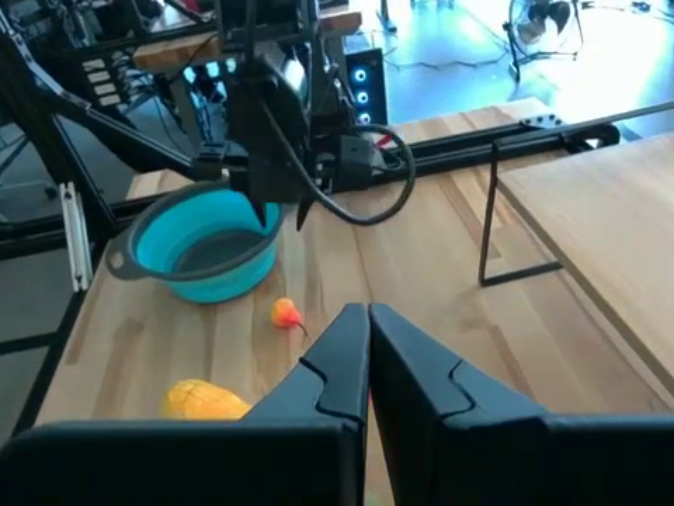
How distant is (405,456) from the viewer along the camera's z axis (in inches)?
2.97

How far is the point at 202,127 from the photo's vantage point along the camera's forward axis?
5.718 feet

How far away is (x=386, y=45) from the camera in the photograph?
11.974ft

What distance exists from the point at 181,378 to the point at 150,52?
134.8 cm

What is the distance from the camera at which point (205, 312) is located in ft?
1.823

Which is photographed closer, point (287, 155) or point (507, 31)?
point (287, 155)

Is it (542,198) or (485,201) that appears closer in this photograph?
(542,198)

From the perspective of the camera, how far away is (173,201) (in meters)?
0.612

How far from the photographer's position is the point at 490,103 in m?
2.690

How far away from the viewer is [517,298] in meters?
0.503

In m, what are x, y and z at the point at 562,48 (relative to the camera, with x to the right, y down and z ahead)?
(1.466, -1.329, 2.972)

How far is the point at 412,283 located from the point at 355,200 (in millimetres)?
192

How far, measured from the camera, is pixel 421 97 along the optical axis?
2904 mm

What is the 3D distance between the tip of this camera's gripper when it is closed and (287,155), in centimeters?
28.1

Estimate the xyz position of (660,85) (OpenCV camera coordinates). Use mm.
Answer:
(1795, -930, 2535)

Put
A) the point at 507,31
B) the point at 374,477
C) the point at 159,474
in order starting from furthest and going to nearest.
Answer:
the point at 507,31 → the point at 374,477 → the point at 159,474

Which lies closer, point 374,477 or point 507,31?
point 374,477

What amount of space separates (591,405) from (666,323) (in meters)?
0.149

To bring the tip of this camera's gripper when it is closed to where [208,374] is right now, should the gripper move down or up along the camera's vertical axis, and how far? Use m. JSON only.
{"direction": "down", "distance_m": 0.111}

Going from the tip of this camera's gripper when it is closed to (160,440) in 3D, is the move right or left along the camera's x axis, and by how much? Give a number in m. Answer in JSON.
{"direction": "left", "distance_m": 0.023}

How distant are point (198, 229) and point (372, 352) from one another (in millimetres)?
586

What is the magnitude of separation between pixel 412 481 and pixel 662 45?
12.350 feet

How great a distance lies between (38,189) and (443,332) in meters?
2.680

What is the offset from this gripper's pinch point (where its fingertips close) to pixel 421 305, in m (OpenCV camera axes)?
(0.086, 0.041, 0.406)

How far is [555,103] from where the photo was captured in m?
2.557

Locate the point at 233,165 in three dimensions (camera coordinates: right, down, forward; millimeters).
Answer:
(-105, -90, 467)

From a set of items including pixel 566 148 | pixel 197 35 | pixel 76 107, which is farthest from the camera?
pixel 197 35
